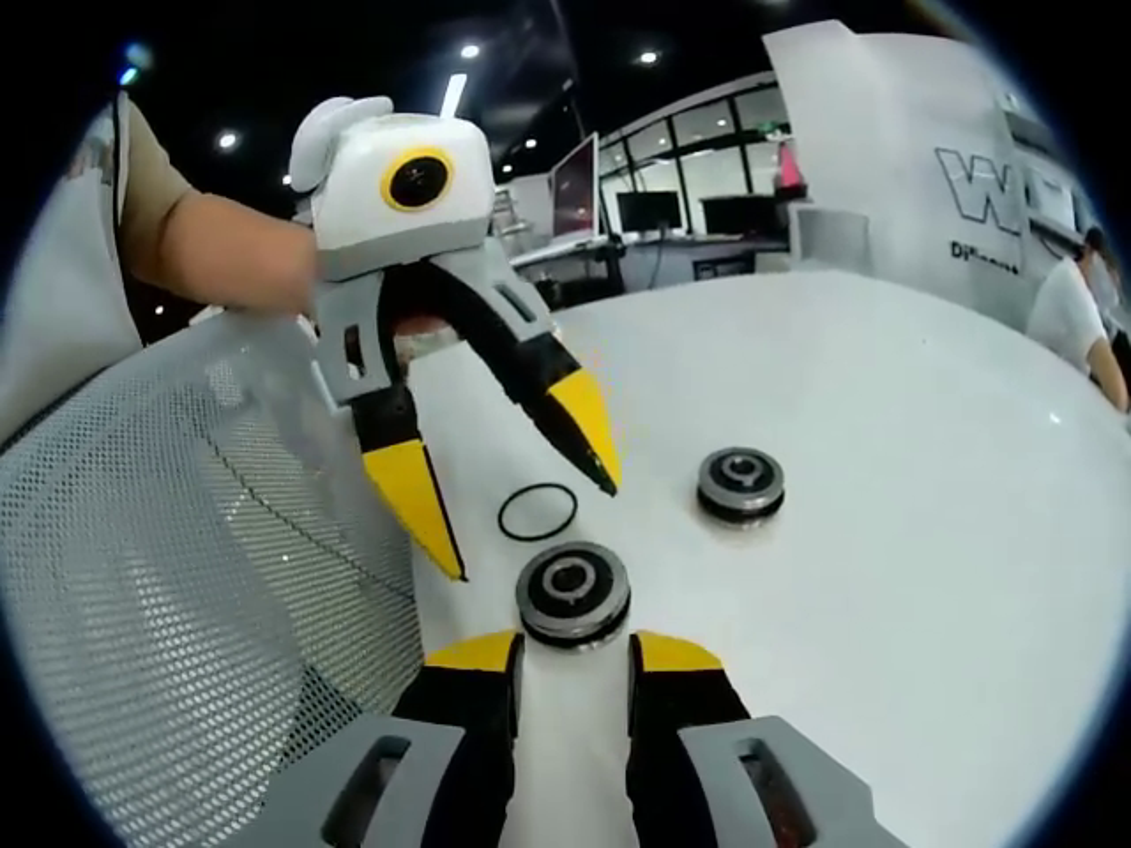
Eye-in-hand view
How wide should I open the fingers to get around the small metal wheel at pixel 571,592 in mm? Roughly is fine. 40 mm
Estimate the distance from the camera to the small metal wheel at pixel 571,592. Give it in mm. Roughly is fine. 122 mm
